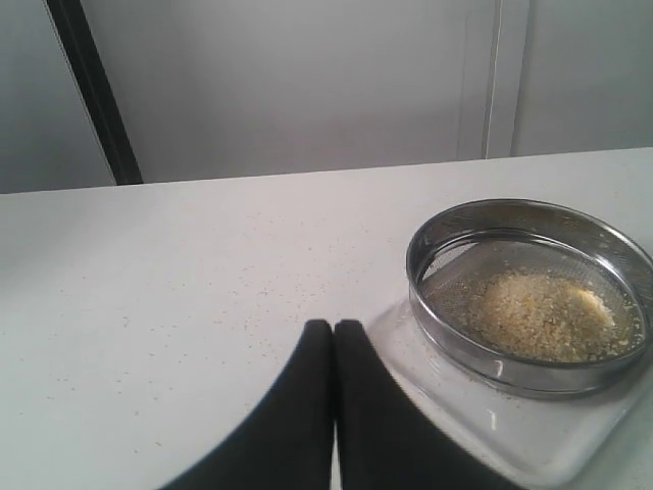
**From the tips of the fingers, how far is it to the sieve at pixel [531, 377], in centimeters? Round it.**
30 cm

